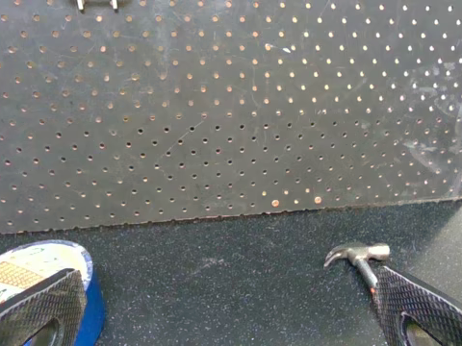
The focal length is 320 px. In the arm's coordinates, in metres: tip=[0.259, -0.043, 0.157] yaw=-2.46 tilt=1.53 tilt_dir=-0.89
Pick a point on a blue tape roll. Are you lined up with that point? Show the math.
Blue tape roll: at (15, 283)
Where the gripper would land if it went straight down: below the picture
Gap right in the picture: about -0.159 m
Gap up in the picture: about 0.087 m
Picture right, in the arm's axes = (cos(yaw), sin(yaw)) = (cos(-2.46), sin(-2.46)) = (-0.777, -0.630)
Picture up, in the arm's axes = (-sin(yaw), cos(yaw)) = (0.630, -0.777)
Move = gap right * picture right + gap up * picture up = -0.159 * (-0.777, -0.630) + 0.087 * (0.630, -0.777) = (0.178, 0.033) m
New position = tip + move = (0.259, -0.043) + (0.178, 0.033) = (0.437, -0.010) m
Distance to move = sqrt(0.178^2 + 0.033^2) = 0.181 m
Lined up (within 0.02 m)? 0.181 >= 0.02, so no
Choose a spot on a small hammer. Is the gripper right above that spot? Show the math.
Small hammer: at (359, 259)
Where the gripper would land if it went straight down: below the picture
Gap right in the picture: about 0.121 m
Gap up in the picture: about 0.146 m
Picture right, in the arm's axes = (cos(yaw), sin(yaw)) = (cos(-2.46), sin(-2.46)) = (-0.777, -0.630)
Picture up, in the arm's axes = (-sin(yaw), cos(yaw)) = (0.630, -0.777)
Move = gap right * picture right + gap up * picture up = 0.121 * (-0.777, -0.630) + 0.146 * (0.630, -0.777) = (-0.002, -0.190) m
New position = tip + move = (0.259, -0.043) + (-0.002, -0.190) = (0.257, -0.233) m
Distance to move = sqrt((-0.002)^2 + (-0.190)^2) = 0.190 m
Lined up (within 0.02 m)? 0.190 >= 0.02, so no
